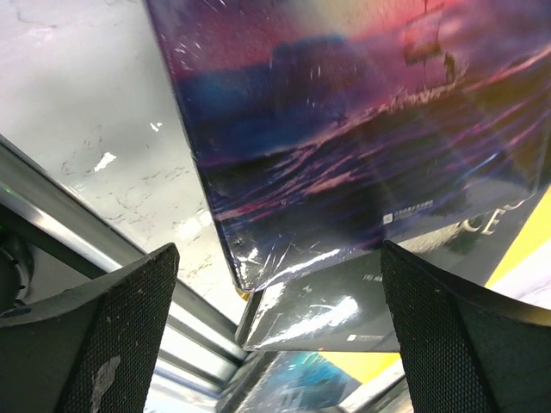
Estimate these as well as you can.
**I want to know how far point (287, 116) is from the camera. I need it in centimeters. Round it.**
12 centimetres.

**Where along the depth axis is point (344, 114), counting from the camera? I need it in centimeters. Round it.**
12 centimetres.

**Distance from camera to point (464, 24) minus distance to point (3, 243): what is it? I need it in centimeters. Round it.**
-3 centimetres.

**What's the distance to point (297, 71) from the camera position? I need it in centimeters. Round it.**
11 centimetres.

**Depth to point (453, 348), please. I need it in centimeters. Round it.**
9 centimetres.

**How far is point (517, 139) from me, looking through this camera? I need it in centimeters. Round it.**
15 centimetres.

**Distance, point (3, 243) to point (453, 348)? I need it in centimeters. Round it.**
18 centimetres.

